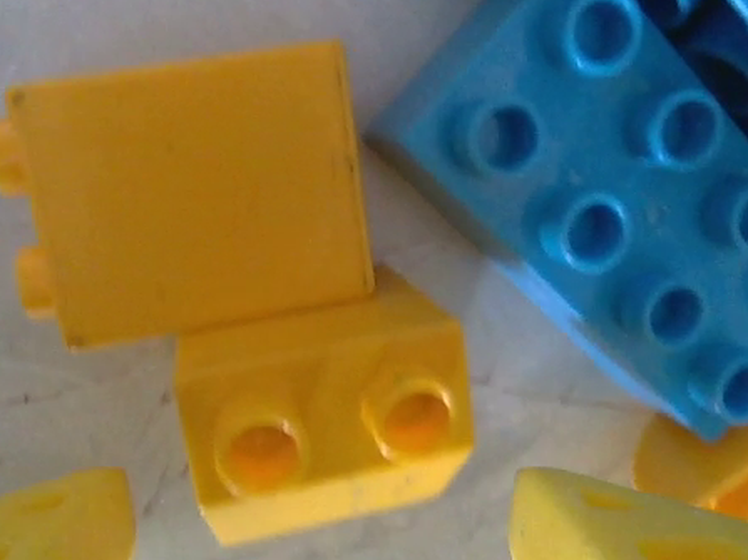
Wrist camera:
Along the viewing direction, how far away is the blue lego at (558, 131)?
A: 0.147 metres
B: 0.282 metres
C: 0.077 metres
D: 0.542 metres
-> C: 0.077 metres
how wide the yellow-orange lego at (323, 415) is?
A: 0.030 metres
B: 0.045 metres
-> A: 0.030 metres
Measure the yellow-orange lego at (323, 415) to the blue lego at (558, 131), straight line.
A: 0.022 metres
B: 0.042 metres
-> B: 0.042 metres
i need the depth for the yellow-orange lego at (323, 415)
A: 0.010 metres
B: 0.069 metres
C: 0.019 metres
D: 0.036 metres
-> B: 0.069 metres
